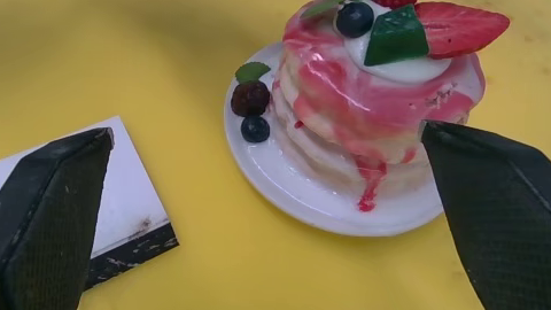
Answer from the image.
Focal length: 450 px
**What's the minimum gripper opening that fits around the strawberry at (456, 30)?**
0.03 metres

